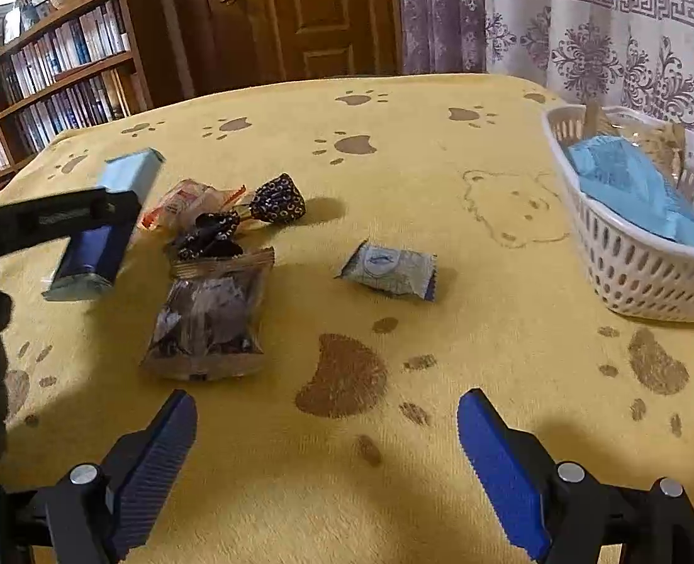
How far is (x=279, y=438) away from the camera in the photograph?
149 mm

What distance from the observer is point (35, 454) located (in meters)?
0.138

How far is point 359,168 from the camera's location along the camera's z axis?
30.3cm

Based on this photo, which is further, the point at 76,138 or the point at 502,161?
the point at 76,138

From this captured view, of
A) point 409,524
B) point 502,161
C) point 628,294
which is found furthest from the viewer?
point 502,161

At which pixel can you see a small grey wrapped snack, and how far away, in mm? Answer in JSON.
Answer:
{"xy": [389, 270], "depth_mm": 195}

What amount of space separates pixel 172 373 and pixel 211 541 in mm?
82

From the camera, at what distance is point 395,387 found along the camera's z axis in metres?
0.163

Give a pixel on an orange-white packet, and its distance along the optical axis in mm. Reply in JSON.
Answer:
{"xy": [182, 204], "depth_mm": 248}

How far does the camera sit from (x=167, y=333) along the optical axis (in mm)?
176

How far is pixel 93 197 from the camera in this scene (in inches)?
5.69

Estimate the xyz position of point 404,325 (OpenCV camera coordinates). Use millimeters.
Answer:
(28, 21, 187)

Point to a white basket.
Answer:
(668, 264)

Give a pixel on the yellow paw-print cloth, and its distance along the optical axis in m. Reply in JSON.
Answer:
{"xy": [389, 509], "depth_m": 0.124}

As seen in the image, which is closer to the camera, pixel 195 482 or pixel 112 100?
pixel 195 482

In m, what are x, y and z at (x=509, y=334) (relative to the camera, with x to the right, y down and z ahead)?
(0.080, 0.025, 0.177)

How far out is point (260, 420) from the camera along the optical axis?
155 mm

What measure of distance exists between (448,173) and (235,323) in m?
0.204

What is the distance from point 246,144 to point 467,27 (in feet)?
2.465

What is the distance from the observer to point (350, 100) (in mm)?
433

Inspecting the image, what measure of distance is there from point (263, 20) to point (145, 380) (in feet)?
4.410
